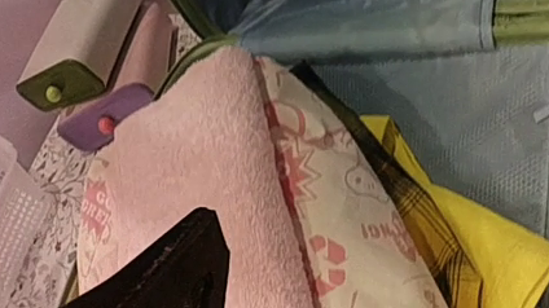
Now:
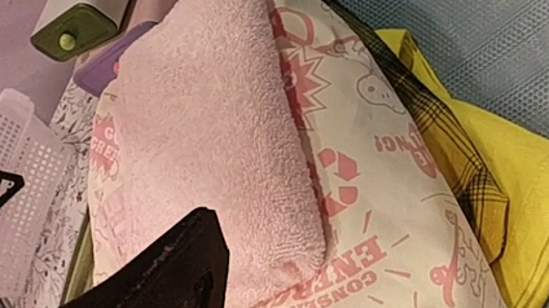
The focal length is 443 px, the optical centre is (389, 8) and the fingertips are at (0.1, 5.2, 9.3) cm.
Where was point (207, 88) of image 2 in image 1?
[206, 174]
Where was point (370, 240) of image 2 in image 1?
out of view
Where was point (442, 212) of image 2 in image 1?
[421, 293]
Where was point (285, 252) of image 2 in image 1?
out of view
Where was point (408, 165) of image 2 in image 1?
[391, 250]
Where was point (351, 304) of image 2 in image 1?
out of view
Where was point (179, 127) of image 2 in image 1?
[177, 206]
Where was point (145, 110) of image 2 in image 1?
[142, 185]
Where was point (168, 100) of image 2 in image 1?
[166, 179]
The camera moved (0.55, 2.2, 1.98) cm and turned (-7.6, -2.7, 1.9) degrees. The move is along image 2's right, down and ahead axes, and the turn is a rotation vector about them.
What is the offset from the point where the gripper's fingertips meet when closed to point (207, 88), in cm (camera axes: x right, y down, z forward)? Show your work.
Same point in image 1: (206, 174)
Lens distortion: too large to triangulate
Estimated depth ≈ 19.9 cm
Right of the camera ≈ -8.8 cm
Down from the camera ≈ 3.9 cm
Offset = (right, down, depth) - fingertips = (-8.8, 3.9, 19.9) - (0.1, 5.2, 9.3) = (-8.9, -1.3, 10.6) cm
Would closing now pinch that exact spot? no
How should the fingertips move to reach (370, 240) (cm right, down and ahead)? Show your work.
Same point in image 1: out of view, so can't triangulate
Estimated depth ≈ 16.6 cm
Right of the camera ≈ -0.8 cm
Down from the camera ≈ 9.6 cm
Offset = (right, down, depth) - fingertips = (-0.8, 9.6, 16.6) - (0.1, 5.2, 9.3) = (-0.9, 4.4, 7.3) cm
Would closing now pinch that exact spot? no
